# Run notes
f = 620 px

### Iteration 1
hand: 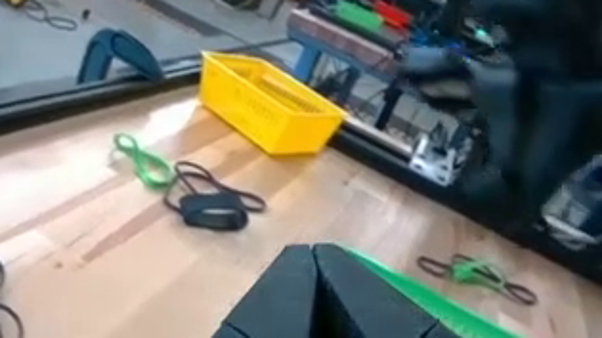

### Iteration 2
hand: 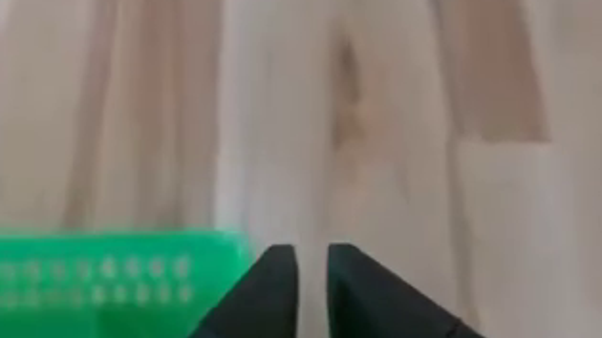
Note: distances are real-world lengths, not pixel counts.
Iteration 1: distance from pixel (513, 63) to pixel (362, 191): 36 centimetres.
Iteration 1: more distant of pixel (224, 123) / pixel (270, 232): Pixel (224, 123).
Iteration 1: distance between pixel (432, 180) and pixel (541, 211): 42 centimetres.
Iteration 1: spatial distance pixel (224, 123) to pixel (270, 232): 22 centimetres.
